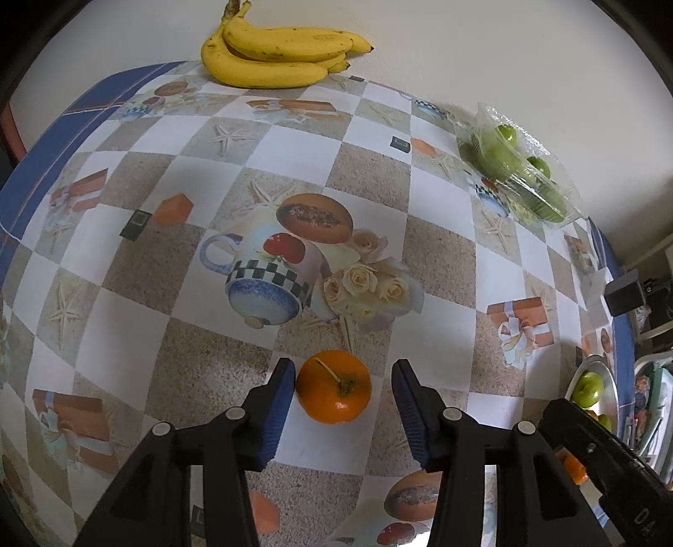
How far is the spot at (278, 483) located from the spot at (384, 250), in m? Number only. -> 0.159
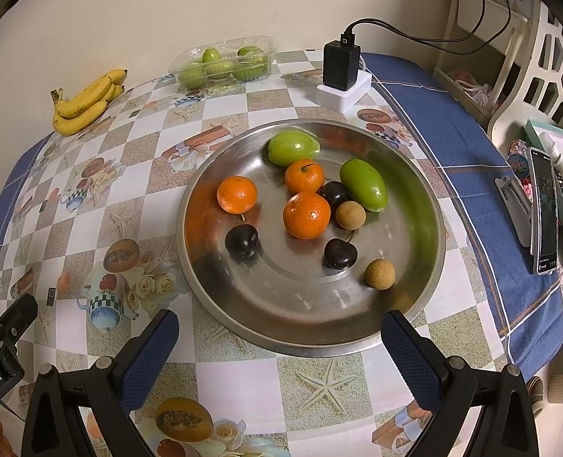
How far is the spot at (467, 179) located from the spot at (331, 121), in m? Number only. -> 0.197
